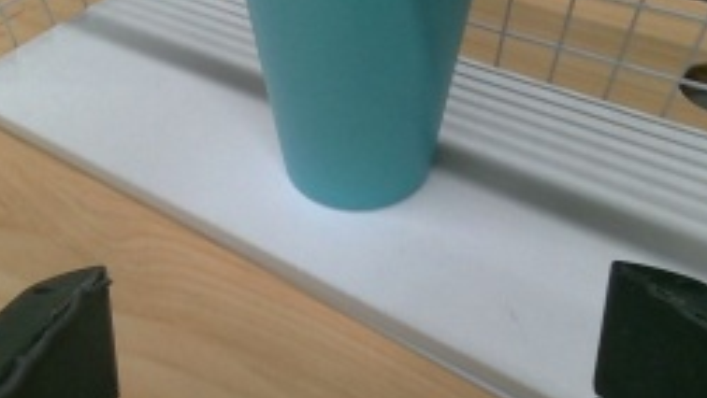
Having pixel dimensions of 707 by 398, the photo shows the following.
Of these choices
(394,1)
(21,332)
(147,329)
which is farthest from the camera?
(147,329)

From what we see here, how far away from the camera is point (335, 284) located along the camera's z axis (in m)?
0.224

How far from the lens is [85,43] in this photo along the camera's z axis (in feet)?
1.141

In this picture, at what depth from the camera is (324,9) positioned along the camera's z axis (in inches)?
7.43

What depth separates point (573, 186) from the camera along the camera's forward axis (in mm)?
267

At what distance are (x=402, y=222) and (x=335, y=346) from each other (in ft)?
0.205

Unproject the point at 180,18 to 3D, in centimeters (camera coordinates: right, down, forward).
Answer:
(-10.4, -10.8, 36.7)

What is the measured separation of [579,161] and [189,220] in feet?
0.563

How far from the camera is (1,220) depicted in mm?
257

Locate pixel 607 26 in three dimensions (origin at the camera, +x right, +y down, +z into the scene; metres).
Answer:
(0.143, -0.097, 0.368)

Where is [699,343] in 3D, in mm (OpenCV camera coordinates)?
(43, 18, 77)

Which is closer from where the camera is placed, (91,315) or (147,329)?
(91,315)

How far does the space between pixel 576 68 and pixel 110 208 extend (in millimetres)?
249

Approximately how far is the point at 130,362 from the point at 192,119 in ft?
0.439

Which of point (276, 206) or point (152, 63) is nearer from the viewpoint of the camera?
point (276, 206)

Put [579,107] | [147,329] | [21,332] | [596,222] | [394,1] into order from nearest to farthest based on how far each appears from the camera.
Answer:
[21,332] < [394,1] < [147,329] < [596,222] < [579,107]

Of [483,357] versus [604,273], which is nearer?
[483,357]

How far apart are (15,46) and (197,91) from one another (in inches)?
4.63

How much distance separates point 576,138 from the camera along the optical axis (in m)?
0.290

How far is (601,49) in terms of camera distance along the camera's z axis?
1.157 feet

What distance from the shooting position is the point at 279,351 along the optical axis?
0.210 meters

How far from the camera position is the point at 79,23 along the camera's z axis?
36.2cm

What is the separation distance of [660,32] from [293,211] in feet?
0.814
